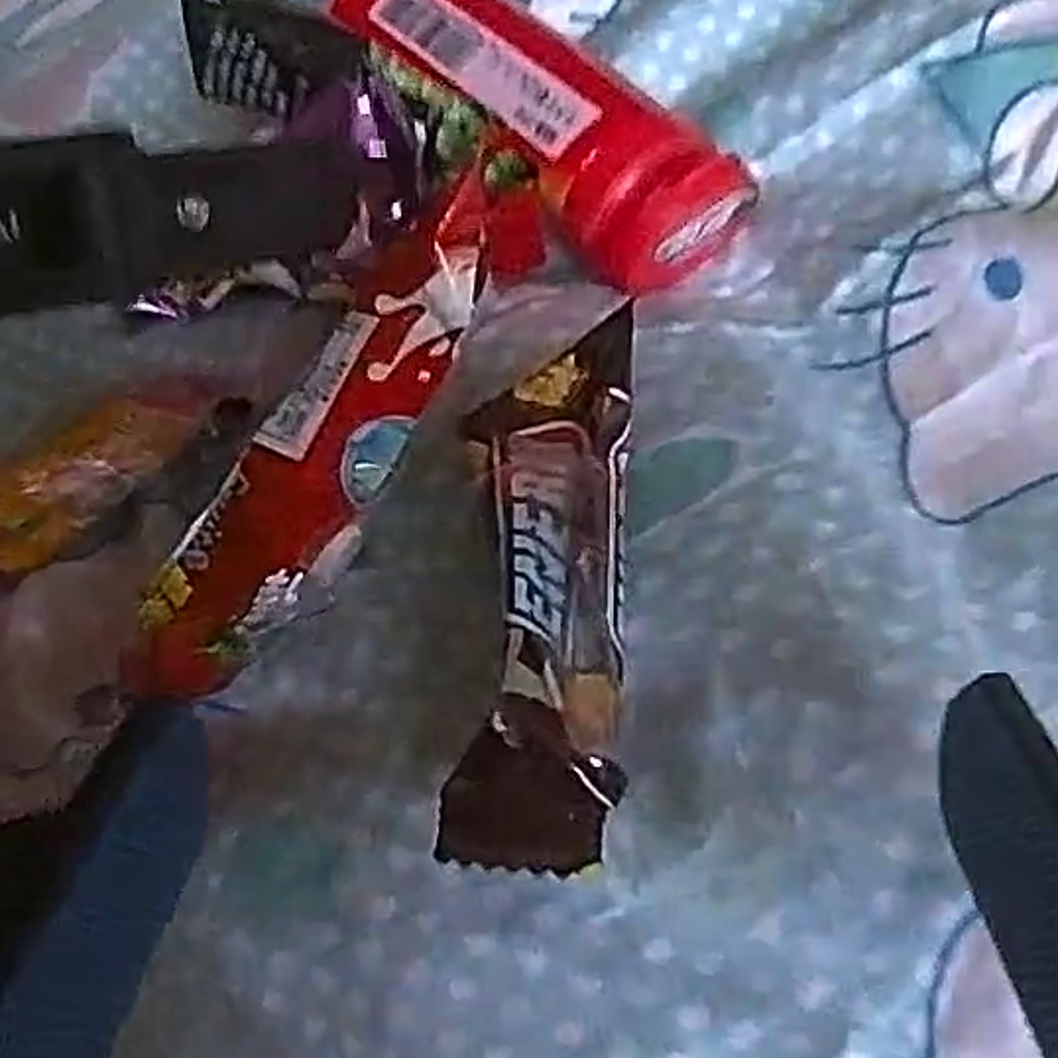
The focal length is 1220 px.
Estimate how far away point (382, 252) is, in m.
0.197
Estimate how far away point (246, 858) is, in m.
0.151
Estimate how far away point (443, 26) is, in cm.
22.5
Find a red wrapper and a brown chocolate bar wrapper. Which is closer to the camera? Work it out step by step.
Red wrapper: pixel (276, 539), depth ≈ 17.2 cm
Brown chocolate bar wrapper: pixel (537, 779), depth ≈ 13.6 cm
Depths: 13.6 < 17.2
Closer: brown chocolate bar wrapper
